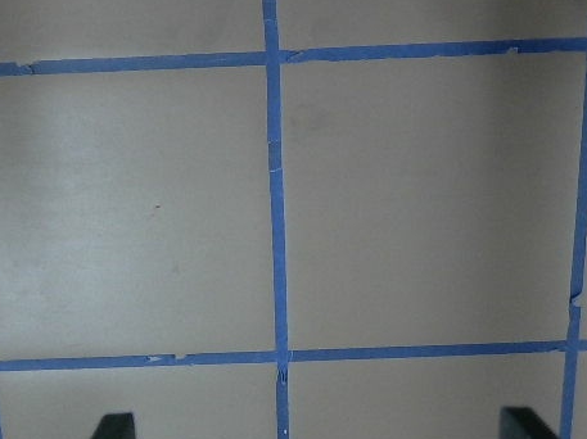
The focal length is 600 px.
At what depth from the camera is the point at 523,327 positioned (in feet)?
1.616

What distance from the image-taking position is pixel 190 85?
43.9 cm

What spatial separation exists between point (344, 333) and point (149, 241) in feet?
0.568

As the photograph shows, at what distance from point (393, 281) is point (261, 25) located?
222 millimetres

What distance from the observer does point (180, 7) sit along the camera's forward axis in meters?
0.426

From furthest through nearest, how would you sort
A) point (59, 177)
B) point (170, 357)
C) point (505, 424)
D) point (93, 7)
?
point (170, 357) → point (59, 177) → point (93, 7) → point (505, 424)

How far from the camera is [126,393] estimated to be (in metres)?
0.495

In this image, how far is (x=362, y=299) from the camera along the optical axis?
1.582 feet

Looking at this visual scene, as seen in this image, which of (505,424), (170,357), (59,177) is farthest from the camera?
(170,357)

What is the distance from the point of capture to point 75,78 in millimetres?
435

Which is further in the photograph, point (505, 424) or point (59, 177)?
point (59, 177)

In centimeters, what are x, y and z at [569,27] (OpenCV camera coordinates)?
(20.0, -13.9, 43.8)

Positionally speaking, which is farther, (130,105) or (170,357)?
(170,357)

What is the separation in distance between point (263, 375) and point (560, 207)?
0.270m

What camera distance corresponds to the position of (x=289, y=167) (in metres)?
0.455

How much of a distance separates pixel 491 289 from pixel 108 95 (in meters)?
0.333

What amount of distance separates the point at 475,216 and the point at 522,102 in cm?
9.2

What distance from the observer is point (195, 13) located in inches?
16.81

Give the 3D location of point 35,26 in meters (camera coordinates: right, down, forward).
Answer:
(-0.188, -0.141, 0.426)

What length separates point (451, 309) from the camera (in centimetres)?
48.7

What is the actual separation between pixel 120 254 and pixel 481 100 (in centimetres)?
30.0

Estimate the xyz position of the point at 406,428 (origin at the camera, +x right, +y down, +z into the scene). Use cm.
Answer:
(9.5, 17.6, 51.0)

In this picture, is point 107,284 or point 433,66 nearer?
point 433,66
